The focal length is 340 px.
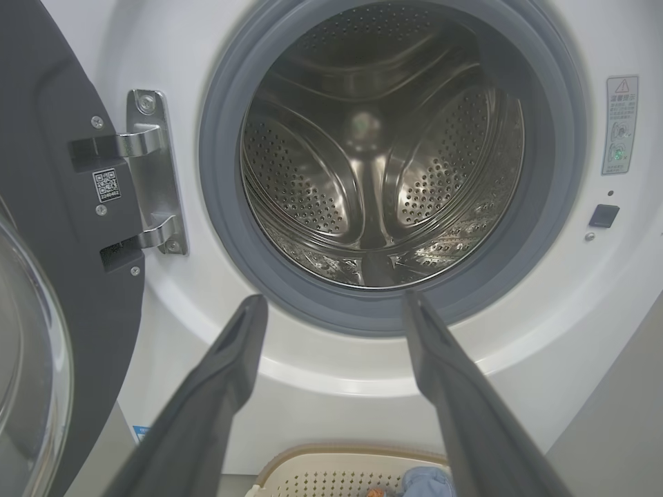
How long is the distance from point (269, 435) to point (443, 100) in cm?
54.8

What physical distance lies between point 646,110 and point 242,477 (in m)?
0.631

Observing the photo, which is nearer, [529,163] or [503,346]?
[529,163]

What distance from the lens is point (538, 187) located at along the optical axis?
0.299 m

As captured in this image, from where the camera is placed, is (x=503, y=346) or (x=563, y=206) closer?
(x=563, y=206)

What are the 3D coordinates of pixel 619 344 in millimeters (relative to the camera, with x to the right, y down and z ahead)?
(319, 107, 363)

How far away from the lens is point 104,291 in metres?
0.243

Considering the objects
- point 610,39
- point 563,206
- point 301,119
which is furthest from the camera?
point 301,119

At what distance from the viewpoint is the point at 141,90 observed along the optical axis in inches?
9.59

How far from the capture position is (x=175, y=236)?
306 mm

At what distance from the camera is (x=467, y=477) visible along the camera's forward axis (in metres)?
0.062

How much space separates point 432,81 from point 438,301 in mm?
354

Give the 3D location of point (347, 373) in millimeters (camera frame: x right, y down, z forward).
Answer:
(19, 146, 407)

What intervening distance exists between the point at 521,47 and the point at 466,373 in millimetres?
250

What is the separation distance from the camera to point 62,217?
19.8 cm

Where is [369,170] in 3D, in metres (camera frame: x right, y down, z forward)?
(0.069, -0.141, 0.611)

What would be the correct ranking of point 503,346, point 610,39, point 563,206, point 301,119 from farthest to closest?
point 301,119 → point 503,346 → point 563,206 → point 610,39

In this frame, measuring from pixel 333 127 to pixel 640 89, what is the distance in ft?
1.357

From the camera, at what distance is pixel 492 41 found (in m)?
0.237

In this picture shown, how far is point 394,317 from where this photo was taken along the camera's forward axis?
0.367m

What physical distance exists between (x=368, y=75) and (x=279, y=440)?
0.529m

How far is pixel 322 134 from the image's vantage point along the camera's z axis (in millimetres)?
578

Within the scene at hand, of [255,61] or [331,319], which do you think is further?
[331,319]
